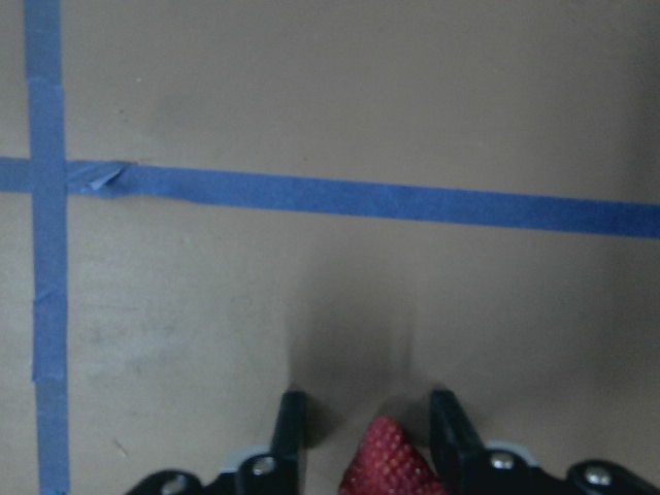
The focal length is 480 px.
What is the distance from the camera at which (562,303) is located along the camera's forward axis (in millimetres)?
145

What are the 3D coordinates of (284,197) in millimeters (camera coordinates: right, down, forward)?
(-14, -15, 139)

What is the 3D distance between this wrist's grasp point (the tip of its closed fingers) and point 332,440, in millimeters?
15

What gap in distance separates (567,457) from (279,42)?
0.508 feet

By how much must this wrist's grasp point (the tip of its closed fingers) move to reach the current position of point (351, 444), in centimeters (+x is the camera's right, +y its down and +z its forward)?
(-0.6, 0.5, -0.8)

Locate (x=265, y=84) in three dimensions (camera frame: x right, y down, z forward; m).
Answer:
(-0.018, -0.046, 0.134)

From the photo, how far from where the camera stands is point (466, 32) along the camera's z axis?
13.1 centimetres

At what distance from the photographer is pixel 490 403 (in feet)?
0.492

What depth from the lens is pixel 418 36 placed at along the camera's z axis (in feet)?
0.432

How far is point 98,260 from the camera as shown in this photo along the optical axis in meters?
0.142

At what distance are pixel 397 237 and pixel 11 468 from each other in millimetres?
144

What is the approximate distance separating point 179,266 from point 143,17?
0.070m

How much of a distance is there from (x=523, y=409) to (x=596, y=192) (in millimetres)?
70

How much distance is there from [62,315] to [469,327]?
0.124 metres

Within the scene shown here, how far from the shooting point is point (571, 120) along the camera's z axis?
0.445 feet

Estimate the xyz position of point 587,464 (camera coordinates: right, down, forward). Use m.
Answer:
(0.057, 0.048, 0.106)

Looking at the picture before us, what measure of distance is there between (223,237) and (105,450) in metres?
0.079

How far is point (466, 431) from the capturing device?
0.423ft

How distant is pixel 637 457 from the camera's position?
6.04 inches

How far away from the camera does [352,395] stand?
0.149 metres

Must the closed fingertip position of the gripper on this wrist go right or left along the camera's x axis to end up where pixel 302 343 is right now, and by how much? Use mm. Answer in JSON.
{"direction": "left", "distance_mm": 21}
